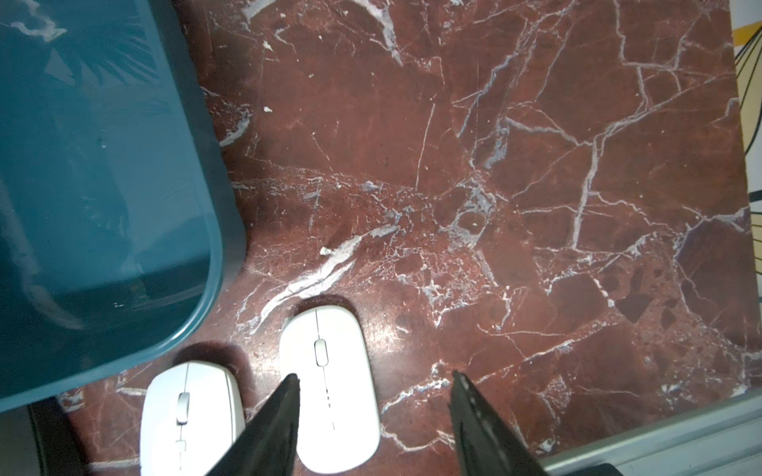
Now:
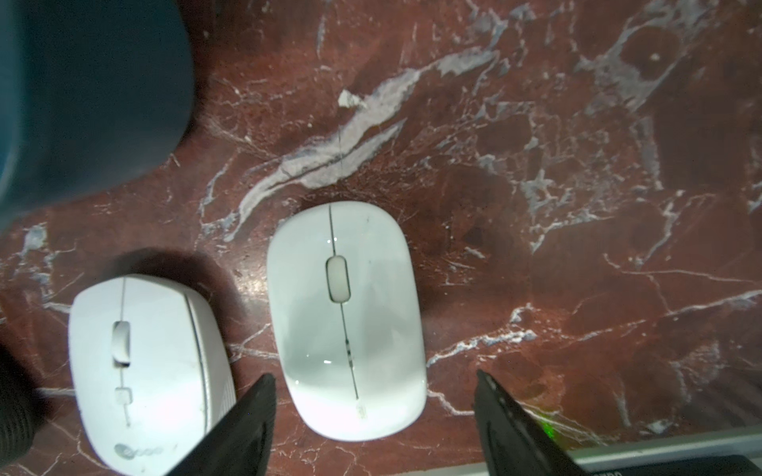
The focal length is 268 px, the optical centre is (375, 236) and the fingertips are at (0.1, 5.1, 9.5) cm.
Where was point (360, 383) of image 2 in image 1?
[336, 422]
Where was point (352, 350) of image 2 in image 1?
[330, 396]
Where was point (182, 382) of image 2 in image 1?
[219, 433]
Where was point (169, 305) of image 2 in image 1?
[216, 379]
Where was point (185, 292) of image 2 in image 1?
[224, 370]
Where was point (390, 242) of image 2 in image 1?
[351, 327]
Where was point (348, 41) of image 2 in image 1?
[324, 224]
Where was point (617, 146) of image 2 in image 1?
[468, 265]
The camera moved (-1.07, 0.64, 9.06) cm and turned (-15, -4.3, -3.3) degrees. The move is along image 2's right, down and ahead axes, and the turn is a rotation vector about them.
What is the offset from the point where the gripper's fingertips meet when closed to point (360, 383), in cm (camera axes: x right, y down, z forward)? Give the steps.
In image 1: (336, 422)
Lens distortion: small, but non-square pixels can throw off triangulation
Depth ≈ 10.5 cm
Right of the camera ≈ -0.6 cm
Down from the camera ≈ 5.4 cm
Offset = (right, down, depth) − fingertips = (-0.6, 5.4, 10.5) − (0.1, 5.1, 9.5) = (-0.7, 0.3, 1.0) cm
If I closed now, would that point be between the fingertips? maybe
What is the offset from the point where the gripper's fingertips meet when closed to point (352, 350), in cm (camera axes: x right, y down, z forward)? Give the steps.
In image 1: (330, 396)
Lens distortion: small, but non-square pixels can throw off triangulation
Depth ≈ 10.2 cm
Right of the camera ≈ -0.9 cm
Down from the camera ≈ 4.1 cm
Offset = (right, down, depth) − fingertips = (-0.9, 4.1, 10.2) − (0.1, 5.1, 9.5) = (-1.0, -1.0, 0.7) cm
If I closed now, would that point be between the fingertips? maybe
